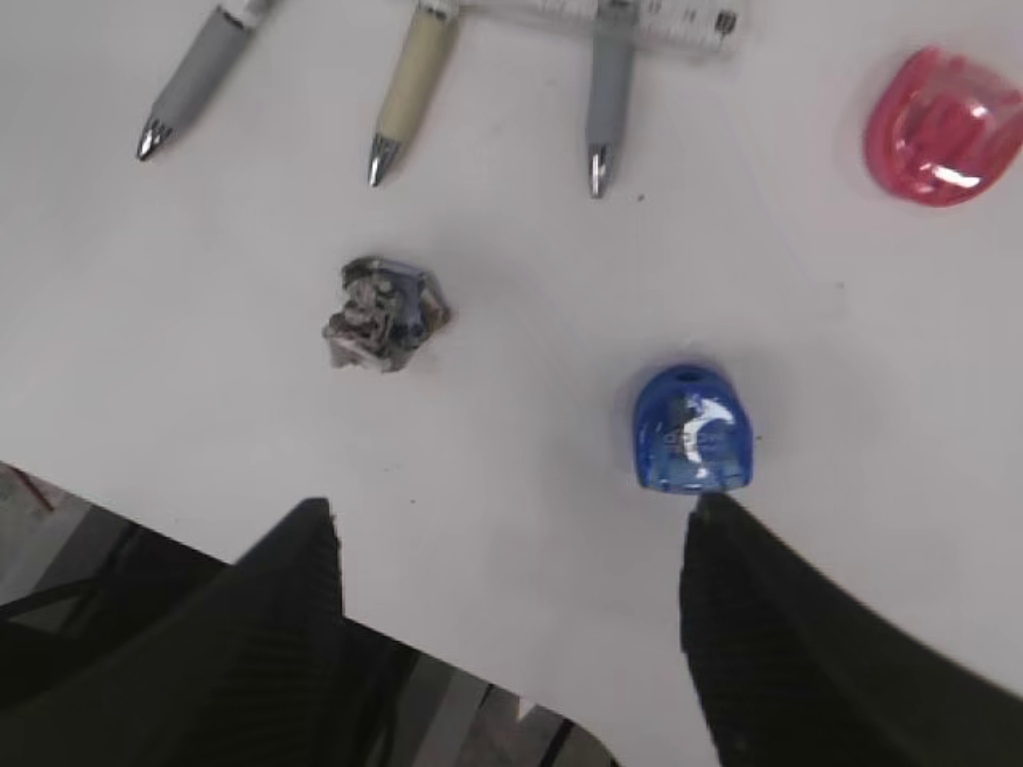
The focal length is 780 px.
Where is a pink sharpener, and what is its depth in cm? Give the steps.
Position in the image: (943, 139)
Edges: (906, 197), (984, 67)
Span in the image = sqrt((984 - 906)^2 + (197 - 67)^2) = 152 px
Actual span ≈ 4.1 cm
Depth = focal length * actual span / span in the image = 780 * 4.1 / 152 = 21.0 cm
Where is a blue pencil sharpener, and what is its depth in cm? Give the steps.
Position in the image: (691, 427)
Edges: (692, 365), (692, 492)
Span in the image = 492 - 365 = 127 px
Actual span ≈ 4.1 cm
Depth = focal length * actual span / span in the image = 780 * 4.1 / 127 = 25.2 cm
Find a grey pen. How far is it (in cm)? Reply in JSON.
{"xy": [232, 23], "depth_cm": 23.4}
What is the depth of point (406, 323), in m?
0.251
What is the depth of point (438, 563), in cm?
29.1
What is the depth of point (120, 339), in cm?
27.7
